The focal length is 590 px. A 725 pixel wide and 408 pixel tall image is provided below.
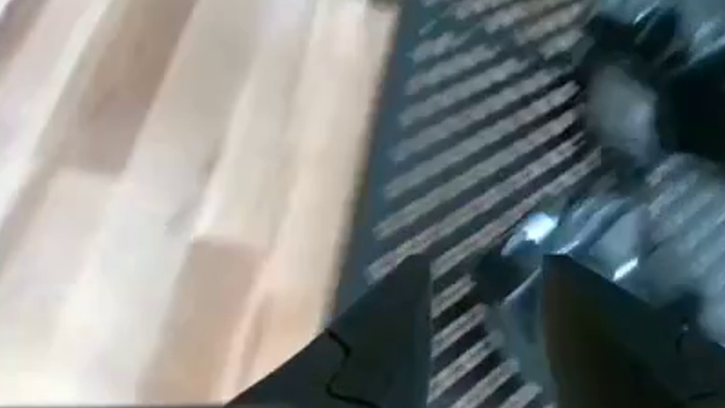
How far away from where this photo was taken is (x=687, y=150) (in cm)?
26.2

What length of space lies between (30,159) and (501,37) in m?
0.25

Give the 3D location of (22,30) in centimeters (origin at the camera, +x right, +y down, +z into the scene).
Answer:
(-18.6, -9.7, 34.6)

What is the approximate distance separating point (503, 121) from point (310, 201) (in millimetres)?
147

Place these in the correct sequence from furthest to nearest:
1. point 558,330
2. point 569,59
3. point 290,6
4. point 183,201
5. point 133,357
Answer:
point 290,6
point 183,201
point 133,357
point 569,59
point 558,330

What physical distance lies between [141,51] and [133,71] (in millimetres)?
14

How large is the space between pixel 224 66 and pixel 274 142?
0.06 metres

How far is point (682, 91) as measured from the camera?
27.3 cm

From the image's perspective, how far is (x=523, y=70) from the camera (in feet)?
0.86

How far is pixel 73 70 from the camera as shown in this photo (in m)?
0.35

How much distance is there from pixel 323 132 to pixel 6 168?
0.549 feet

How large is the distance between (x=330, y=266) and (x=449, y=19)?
161 millimetres

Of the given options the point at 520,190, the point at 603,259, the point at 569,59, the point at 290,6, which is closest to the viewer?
the point at 603,259

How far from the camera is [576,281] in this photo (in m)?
0.09

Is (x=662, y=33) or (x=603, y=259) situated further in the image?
(x=662, y=33)

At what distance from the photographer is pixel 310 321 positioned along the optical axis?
339 millimetres

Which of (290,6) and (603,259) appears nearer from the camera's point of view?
(603,259)

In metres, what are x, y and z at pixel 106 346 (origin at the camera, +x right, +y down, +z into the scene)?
(-0.123, 0.069, 0.308)

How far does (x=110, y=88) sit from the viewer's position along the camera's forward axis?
13.73 inches

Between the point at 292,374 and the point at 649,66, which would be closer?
the point at 292,374

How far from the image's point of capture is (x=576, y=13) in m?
0.28

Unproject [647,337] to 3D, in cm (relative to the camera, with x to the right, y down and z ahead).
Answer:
(3.4, 1.6, 6.8)

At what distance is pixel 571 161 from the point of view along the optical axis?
25.5 centimetres
